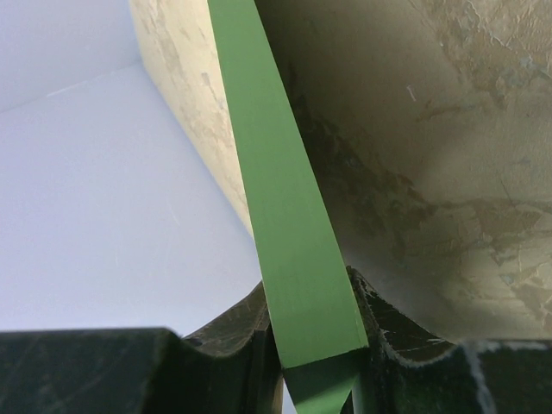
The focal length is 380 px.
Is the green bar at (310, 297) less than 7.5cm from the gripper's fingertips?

Yes

